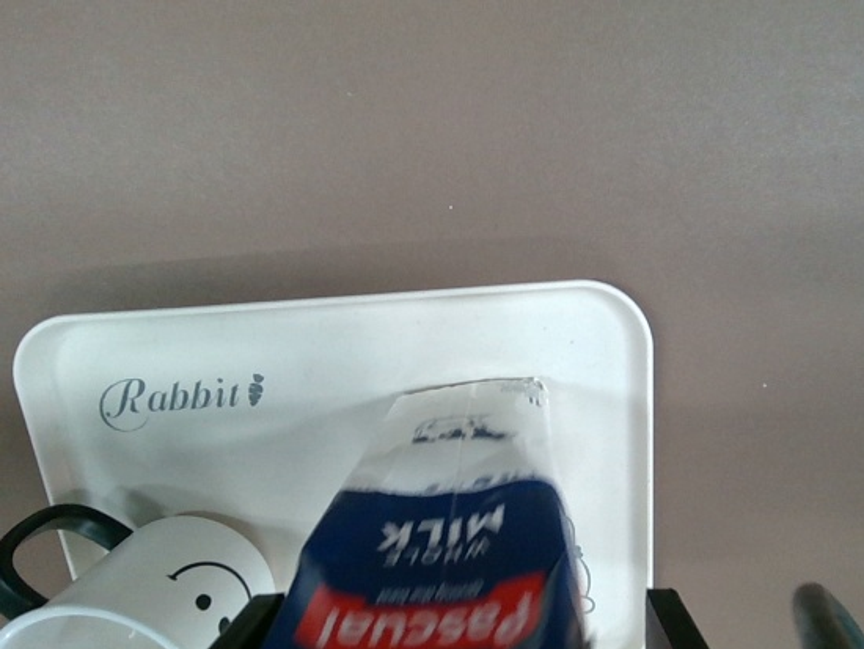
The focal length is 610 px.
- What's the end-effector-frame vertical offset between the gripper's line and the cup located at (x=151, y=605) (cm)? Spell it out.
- down four centimetres
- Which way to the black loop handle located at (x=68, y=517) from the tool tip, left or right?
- left
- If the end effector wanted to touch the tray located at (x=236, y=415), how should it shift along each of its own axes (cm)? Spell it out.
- left twelve centimetres, up three centimetres, forward fifteen centimetres
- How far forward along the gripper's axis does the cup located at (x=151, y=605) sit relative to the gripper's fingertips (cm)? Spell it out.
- eight centimetres
